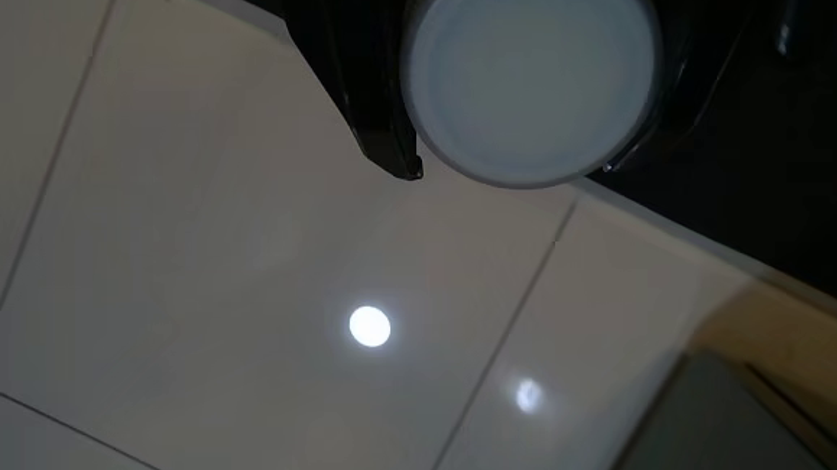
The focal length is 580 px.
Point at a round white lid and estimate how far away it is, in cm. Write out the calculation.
Position in the image: (531, 51)
Edges: (405, 67), (655, 67)
Span in pixels = 655 − 405 = 250 px
Actual span ≈ 3.2 cm
Depth = focal length × actual span / span in pixels = 580 × 3.2 / 250 = 7.4 cm
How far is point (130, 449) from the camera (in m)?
0.792
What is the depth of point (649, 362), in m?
0.732
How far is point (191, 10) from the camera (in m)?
0.680
